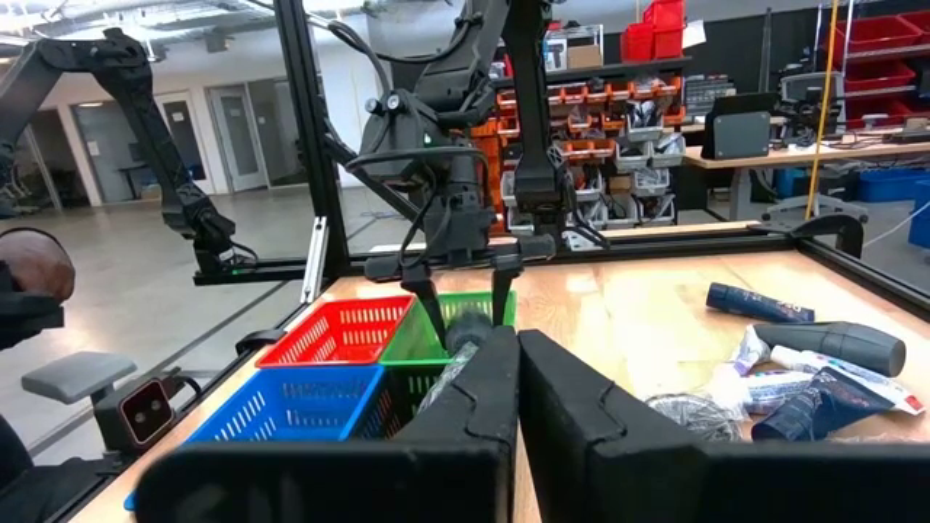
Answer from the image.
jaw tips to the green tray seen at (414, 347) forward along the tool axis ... 30.8 cm.
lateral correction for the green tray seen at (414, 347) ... Left.
